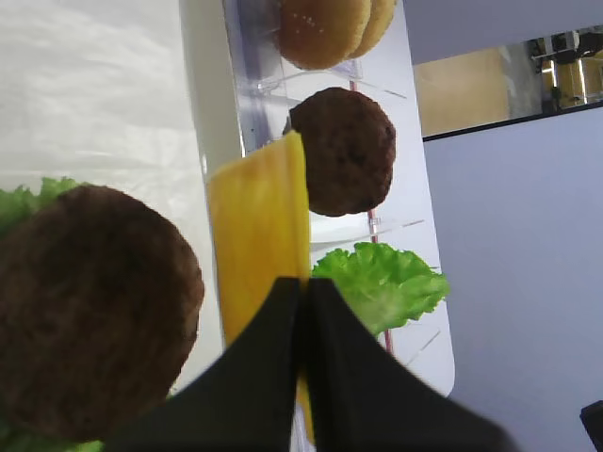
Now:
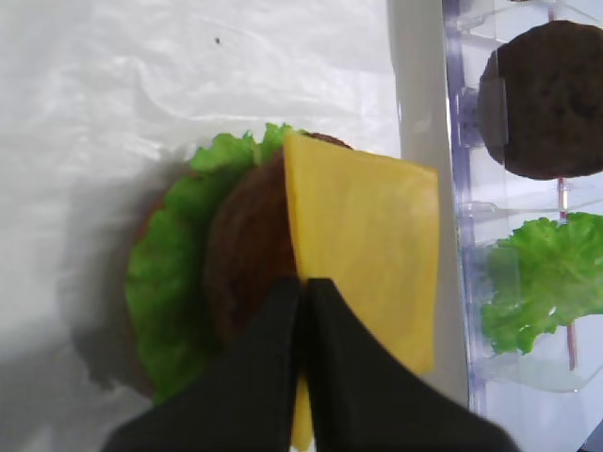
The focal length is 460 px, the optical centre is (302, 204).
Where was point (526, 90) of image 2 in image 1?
[315, 143]
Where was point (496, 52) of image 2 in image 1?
[291, 111]
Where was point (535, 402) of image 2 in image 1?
hidden
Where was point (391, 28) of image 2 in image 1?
[191, 91]
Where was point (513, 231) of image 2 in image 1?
[318, 261]
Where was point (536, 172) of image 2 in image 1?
[330, 211]
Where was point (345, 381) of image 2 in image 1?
on the gripper
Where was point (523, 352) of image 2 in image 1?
hidden
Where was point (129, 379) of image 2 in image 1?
out of view
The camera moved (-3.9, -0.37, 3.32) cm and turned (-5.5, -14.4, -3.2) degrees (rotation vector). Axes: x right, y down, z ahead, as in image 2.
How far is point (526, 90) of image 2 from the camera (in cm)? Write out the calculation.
Same point in image 1: (315, 143)
Lens distortion: small
Corrected for the turn = (315, 143) rotated by (5.5, 14.4, 3.2) degrees = (440, 98)
Shift in x = 440 − 526 = -86 px
Pixels from centre = 440 − 302 = 138 px
Depth = (focal length × move right − pixels from centre × move ahead) / shift = (460 × (-3.9) − 138 × 3.32) / (-86) = (-1794 − 458.16) / (-86) = -2252.16 / (-86) = 26.2 cm
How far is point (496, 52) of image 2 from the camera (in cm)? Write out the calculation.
Same point in image 1: (291, 111)
Lens distortion: small
Corrected for the turn = (291, 111) rotated by (5.5, 14.4, 3.2) degrees = (417, 63)
Shift in x = 417 − 496 = -79 px
Pixels from centre = 417 − 302 = 115 px
Depth = (focal length × move right − pixels from centre × move ahead) / shift = (460 × (-3.9) − 115 × 3.32) / (-79) = (-1794 − 381.8) / (-79) = -2175.8 / (-79) = 27.5 cm
